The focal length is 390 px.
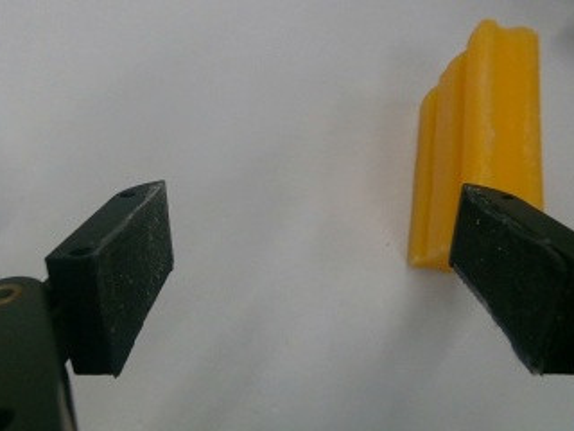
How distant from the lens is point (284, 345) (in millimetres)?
195

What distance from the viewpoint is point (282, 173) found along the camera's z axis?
223mm

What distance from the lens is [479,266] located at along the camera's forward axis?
9.4cm

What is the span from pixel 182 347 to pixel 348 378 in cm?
8.4

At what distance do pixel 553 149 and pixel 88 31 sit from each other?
301mm

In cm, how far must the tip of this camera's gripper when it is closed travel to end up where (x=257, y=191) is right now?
11.4

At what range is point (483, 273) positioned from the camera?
9.3 cm

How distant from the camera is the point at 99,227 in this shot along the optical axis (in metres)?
0.08

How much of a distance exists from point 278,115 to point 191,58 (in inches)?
2.63

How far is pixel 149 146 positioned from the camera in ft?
0.73

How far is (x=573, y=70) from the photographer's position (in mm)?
263

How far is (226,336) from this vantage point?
0.19m

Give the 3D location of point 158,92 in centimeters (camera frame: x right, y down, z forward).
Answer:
(-7.7, -7.4, 23.2)

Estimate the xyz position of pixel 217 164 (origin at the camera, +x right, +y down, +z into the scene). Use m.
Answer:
(-0.039, -0.029, 0.222)

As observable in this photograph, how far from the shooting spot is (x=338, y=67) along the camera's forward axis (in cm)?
24.7

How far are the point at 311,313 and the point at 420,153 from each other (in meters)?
0.11

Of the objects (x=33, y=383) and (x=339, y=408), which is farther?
(x=339, y=408)

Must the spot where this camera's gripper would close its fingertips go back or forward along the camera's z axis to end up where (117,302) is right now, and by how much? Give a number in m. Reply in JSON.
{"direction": "back", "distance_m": 0.030}

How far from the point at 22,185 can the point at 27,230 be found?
0.03 metres

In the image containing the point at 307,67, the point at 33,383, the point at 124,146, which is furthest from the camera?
the point at 307,67

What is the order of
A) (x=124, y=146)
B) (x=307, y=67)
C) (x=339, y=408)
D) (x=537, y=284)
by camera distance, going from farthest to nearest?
(x=307, y=67)
(x=124, y=146)
(x=339, y=408)
(x=537, y=284)

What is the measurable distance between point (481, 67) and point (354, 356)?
150mm

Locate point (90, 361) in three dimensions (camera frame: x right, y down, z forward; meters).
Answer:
(-0.038, 0.028, 0.075)

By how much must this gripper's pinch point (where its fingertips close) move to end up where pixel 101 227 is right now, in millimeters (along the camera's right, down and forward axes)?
(-43, 7, -28)

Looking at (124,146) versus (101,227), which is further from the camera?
(124,146)

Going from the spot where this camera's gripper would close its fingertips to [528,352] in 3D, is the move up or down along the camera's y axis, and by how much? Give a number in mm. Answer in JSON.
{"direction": "down", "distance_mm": 32}

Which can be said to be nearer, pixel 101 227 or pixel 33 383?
pixel 33 383
